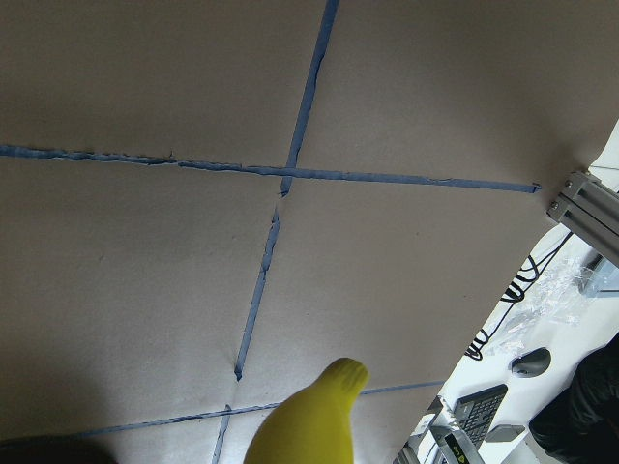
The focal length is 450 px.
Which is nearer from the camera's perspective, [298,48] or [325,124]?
[298,48]

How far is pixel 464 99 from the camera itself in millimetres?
451

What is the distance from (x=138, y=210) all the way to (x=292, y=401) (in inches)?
9.18

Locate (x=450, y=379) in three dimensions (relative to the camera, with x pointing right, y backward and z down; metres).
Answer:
(0.322, -1.034, 0.333)

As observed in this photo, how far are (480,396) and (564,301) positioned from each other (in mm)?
338

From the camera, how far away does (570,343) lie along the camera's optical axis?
1137 mm

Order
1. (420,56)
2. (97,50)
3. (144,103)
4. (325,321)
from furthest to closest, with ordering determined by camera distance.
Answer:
(325,321)
(420,56)
(144,103)
(97,50)

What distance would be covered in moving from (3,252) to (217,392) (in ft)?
1.078

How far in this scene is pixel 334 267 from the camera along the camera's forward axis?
536 mm

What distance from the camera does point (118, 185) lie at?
0.385m

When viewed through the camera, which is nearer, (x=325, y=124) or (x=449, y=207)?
(x=325, y=124)

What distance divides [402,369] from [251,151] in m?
0.486

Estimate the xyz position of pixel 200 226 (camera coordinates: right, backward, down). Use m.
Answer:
(-0.107, -0.438, -0.008)

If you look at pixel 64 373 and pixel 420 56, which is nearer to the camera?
pixel 420 56

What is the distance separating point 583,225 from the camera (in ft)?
1.804

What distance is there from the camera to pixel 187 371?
22.12 inches

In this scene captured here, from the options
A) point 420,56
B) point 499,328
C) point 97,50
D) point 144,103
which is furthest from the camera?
point 499,328

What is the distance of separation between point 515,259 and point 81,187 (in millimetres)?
565

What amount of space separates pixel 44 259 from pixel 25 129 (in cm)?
12.6

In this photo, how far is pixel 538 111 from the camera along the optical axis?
49.3 cm

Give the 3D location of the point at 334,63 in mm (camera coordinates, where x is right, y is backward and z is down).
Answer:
(21, -383, -146)

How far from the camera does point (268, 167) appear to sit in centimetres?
42.4

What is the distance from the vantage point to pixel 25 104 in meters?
0.324
